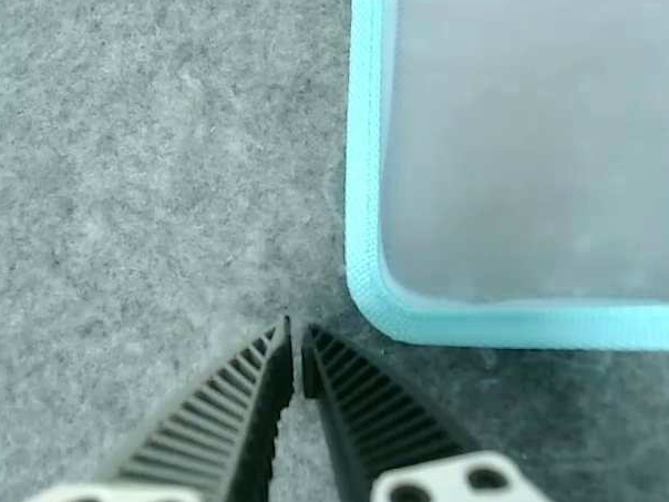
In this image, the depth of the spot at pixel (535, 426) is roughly 13.5 centimetres.
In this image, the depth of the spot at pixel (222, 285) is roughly 16.4 centimetres.
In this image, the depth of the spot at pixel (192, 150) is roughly 18.0 centimetres.
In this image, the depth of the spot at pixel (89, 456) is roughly 15.9 centimetres.
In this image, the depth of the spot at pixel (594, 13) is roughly 16.1 centimetres.
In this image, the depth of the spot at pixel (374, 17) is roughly 17.0 centimetres.
